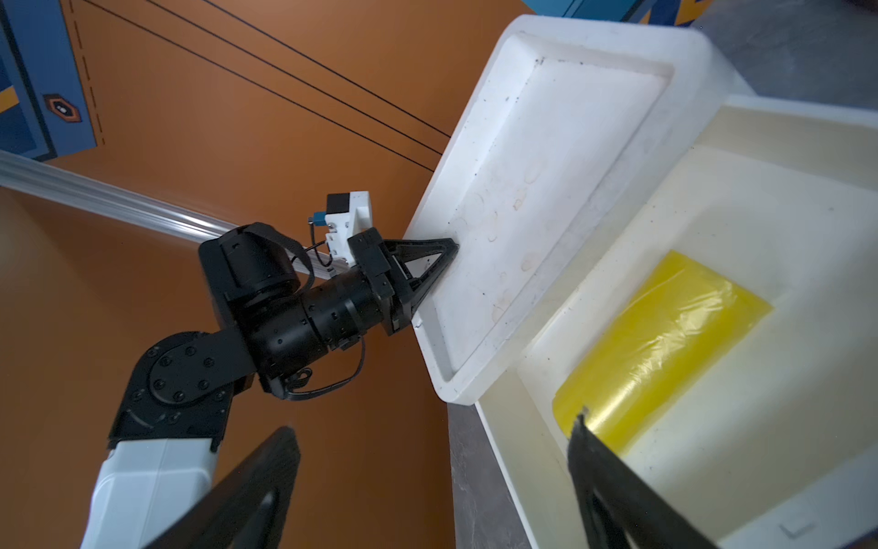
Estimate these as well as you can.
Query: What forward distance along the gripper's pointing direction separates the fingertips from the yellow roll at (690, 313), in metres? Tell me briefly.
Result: 0.079 m in the pointing direction.
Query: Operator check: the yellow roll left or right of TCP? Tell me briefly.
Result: Pretty sure it's right.
